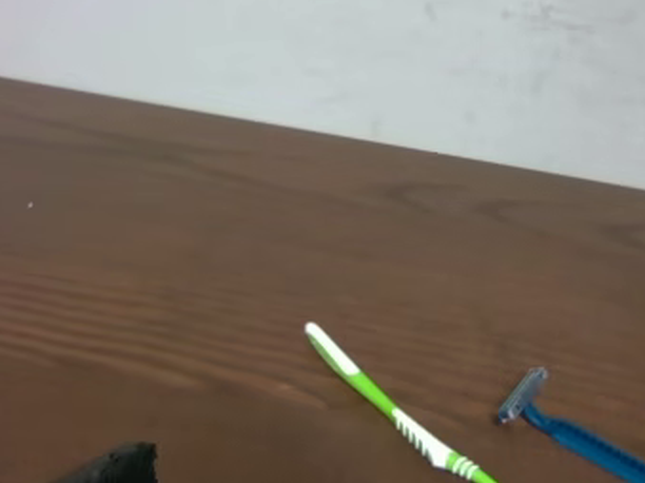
Q1. What's the range from the camera to pixel (373, 411) in millimeters? Return JSON.
A1. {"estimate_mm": 322}

Q2. Has pixel (442, 92) got more than 1300mm of space between it and the camera? Return JSON.
A2. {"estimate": false}

Q3. how far away is pixel (295, 335) from the camera in this shot
Answer in millimeters. Return JSON.
A3. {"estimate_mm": 373}

Q4. From where this photo was taken, how far away is pixel (46, 164) in millimeters? Return JSON.
A4. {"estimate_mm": 533}

Q5. Distance of pixel (571, 97) from the lens in millimeters? Return JSON.
A5. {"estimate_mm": 552}

Q6. Is pixel (434, 18) more than 750mm from where the picture was taken? Return JSON.
A6. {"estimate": false}

Q7. Tell me how far into the scene pixel (297, 193) sits, measured from the camera. Answer in millimeters. Return JSON.
A7. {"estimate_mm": 521}

